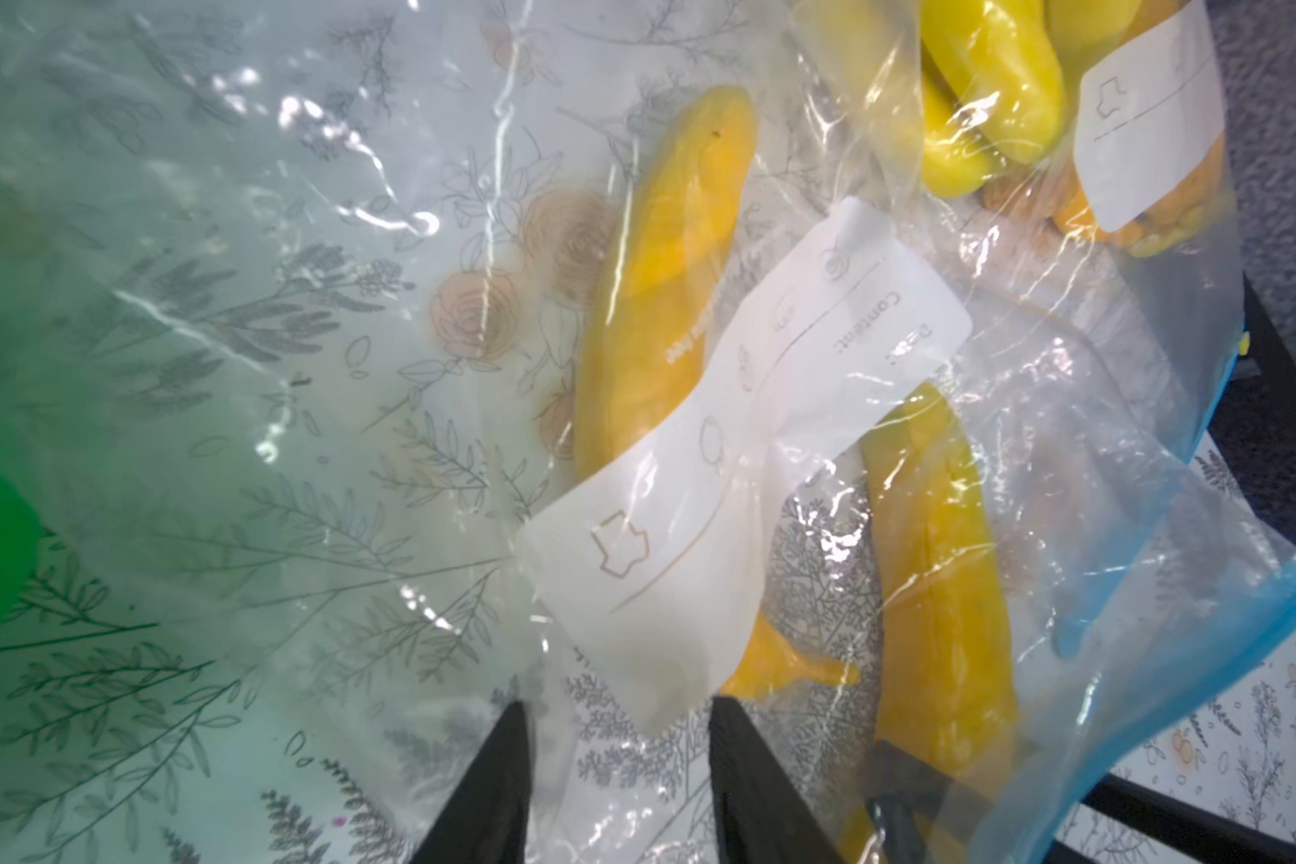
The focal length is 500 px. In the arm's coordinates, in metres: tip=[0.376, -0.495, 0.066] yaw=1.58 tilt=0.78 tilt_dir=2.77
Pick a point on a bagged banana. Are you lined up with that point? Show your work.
Bagged banana: pixel (492, 346)
Where the gripper would land if lowered vertically: (558, 677)
Offset right in the image ≈ -0.023 m
Offset up in the image ≈ 0.086 m
Image right, in the arm's axes = (cos(yaw), sin(yaw)) = (cos(1.58), sin(1.58)) = (-0.009, 1.000)
Image up, in the arm's axes = (-sin(yaw), cos(yaw)) = (-1.000, -0.009)
Move = offset right × image right + offset up × image up = -0.023 × (-0.009, 1.000) + 0.086 × (-1.000, -0.009) = (-0.086, -0.024) m
Goal = tip + move = (0.376, -0.495) + (-0.086, -0.024) = (0.290, -0.519) m
Distance to move = √((-0.086)² + (-0.024)²) = 0.089 m
Lined up (within 0.02 m)? 0.089 ≥ 0.02, so no
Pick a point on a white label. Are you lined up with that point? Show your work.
White label: pixel (1152, 94)
Where the gripper would land if lowered vertically: (558, 677)
Offset right in the image ≈ 0.183 m
Offset up in the image ≈ 0.173 m
Image right, in the arm's axes = (cos(yaw), sin(yaw)) = (cos(1.58), sin(1.58)) = (-0.009, 1.000)
Image up, in the arm's axes = (-sin(yaw), cos(yaw)) = (-1.000, -0.009)
Move = offset right × image right + offset up × image up = 0.183 × (-0.009, 1.000) + 0.173 × (-1.000, -0.009) = (-0.175, 0.181) m
Goal = tip + move = (0.376, -0.495) + (-0.175, 0.181) = (0.201, -0.314) m
Distance to move = √((-0.175)² + 0.181²) = 0.252 m
Lined up (within 0.02 m)? 0.252 ≥ 0.02, so no
